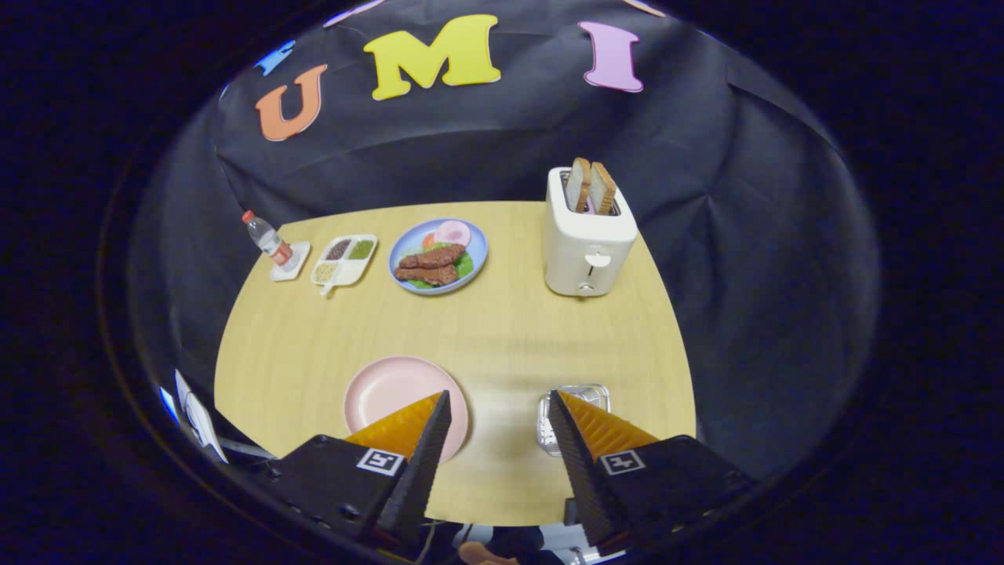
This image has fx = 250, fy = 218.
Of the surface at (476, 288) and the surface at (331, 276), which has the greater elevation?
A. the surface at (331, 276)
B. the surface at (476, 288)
A
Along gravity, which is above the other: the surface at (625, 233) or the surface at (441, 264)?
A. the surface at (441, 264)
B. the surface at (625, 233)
B
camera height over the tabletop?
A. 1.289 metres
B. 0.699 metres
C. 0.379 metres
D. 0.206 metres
C
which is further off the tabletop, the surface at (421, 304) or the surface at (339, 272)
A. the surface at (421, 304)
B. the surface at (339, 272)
B
